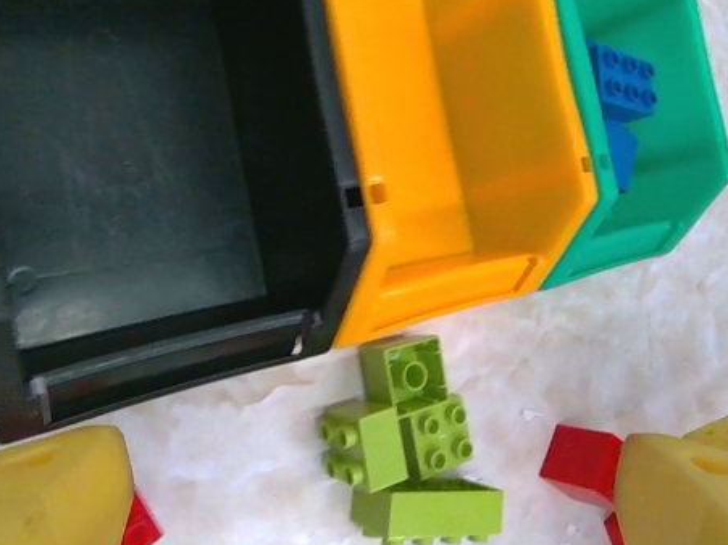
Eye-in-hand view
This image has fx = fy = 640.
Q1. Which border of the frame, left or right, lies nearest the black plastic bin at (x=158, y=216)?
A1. Left

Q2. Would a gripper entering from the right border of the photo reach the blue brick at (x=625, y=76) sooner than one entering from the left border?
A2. Yes

